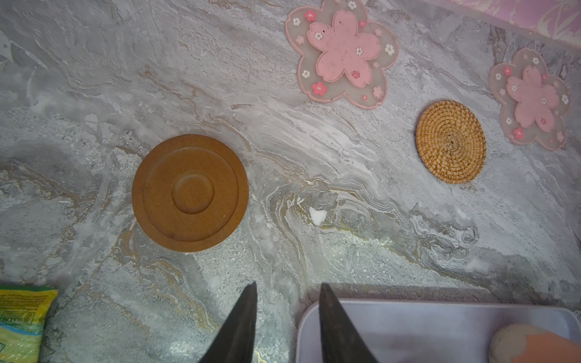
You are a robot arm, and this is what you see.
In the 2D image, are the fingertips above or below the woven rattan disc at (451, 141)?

Below.

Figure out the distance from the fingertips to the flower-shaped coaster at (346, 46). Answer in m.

0.281 m.

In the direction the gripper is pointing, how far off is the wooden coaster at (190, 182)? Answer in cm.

12.2 cm.

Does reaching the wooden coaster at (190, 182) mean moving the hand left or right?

Left.

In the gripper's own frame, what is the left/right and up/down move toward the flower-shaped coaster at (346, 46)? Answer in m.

Right: 0.075 m; up: 0.112 m.

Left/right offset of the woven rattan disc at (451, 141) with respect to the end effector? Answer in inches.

Right: 8.6 in.

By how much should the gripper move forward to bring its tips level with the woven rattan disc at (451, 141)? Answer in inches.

7.9 in.

